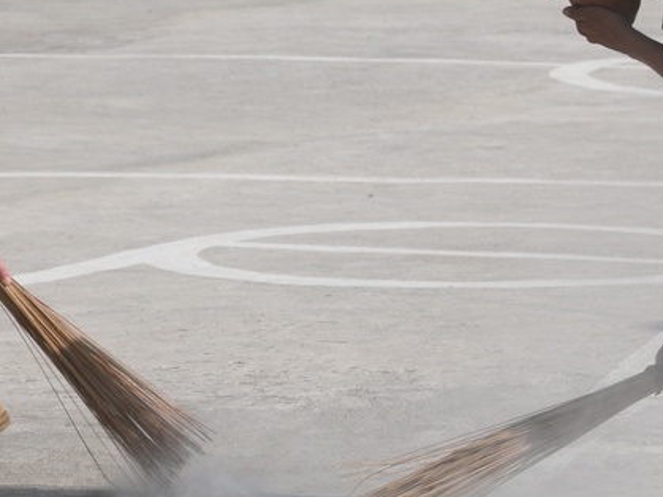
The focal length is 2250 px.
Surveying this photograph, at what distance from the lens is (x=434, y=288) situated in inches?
268

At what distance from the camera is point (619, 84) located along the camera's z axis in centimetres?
1106

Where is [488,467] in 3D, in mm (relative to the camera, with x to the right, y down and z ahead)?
(311, 434, 4483)

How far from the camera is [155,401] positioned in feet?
15.7

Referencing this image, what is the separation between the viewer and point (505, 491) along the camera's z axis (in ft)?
16.1

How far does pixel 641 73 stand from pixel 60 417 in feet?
21.4

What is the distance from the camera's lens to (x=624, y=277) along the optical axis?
6.91 metres

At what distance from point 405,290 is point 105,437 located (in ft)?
5.91

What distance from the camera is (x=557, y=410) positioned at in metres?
4.57

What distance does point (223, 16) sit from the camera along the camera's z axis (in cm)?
1387

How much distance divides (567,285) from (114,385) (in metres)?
2.37

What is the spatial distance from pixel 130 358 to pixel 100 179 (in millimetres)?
2809

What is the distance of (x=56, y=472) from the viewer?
5.03 meters

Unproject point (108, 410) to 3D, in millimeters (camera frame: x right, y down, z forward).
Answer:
(-475, 345, 4800)

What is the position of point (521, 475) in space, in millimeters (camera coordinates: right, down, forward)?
(422, 504, 5026)

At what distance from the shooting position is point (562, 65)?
11.8 meters
